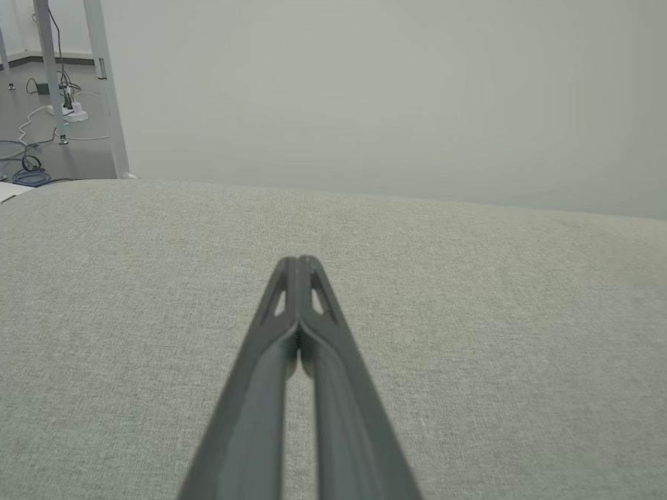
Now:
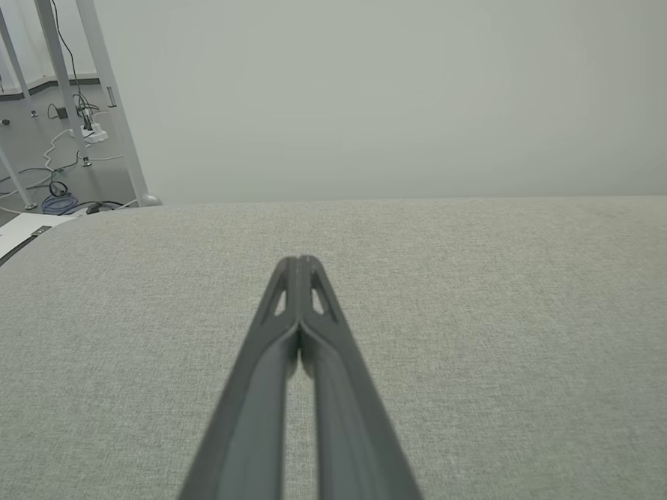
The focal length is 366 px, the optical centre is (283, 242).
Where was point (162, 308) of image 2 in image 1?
[144, 269]
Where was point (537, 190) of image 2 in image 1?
[508, 204]
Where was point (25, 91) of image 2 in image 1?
[5, 63]
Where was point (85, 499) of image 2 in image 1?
[54, 442]
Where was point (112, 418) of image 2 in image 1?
[87, 367]
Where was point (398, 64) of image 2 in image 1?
[390, 70]
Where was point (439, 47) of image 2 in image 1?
[430, 58]
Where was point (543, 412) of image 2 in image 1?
[508, 385]
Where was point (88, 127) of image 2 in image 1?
[69, 105]
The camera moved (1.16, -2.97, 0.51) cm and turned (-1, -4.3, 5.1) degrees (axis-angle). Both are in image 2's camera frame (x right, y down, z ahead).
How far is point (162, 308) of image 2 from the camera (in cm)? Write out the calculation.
Match in image 1: (144, 269)
Lens distortion: small
Corrected for the turn = (144, 269) rotated by (1, 4.3, -5.1) degrees = (177, 273)
Parallax in y = 273 − 308 = -35 px
Pixels from centre = 273 − 242 = 31 px
Depth = (focal length × move down − pixels from centre × move ahead) / parallax = (366 × (-2.97) − 31 × 0.51) / (-35) = (-1087.02 − 15.81) / (-35) = -1102.83 / (-35) = 31.5 cm
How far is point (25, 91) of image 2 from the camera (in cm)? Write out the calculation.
Match in image 1: (5, 63)
Lens distortion: too large to triangulate
Depth ≈ 216.7 cm
